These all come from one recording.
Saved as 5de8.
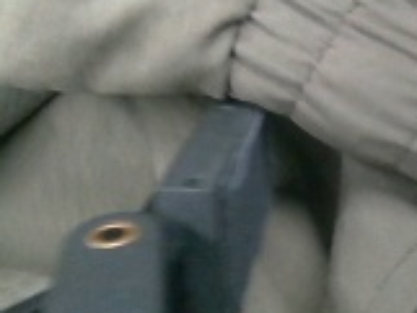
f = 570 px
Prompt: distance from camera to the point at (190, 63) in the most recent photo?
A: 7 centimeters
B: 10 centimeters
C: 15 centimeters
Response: B

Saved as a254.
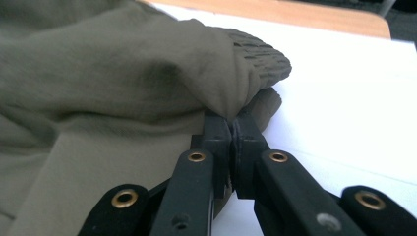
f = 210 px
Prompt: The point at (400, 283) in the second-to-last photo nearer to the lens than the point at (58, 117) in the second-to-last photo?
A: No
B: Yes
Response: B

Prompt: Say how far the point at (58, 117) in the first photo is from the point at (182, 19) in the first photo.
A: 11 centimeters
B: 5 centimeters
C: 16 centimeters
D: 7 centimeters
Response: D

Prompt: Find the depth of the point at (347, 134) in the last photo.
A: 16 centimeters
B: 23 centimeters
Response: A

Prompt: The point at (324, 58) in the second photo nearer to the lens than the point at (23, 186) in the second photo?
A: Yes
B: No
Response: B

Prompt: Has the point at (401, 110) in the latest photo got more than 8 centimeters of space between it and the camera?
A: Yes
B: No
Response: A

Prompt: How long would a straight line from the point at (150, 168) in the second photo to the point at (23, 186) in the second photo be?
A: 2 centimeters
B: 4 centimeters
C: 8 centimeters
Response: C

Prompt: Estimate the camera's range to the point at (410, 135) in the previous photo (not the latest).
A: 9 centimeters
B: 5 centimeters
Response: A

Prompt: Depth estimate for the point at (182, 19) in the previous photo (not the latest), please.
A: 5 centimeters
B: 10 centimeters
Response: B

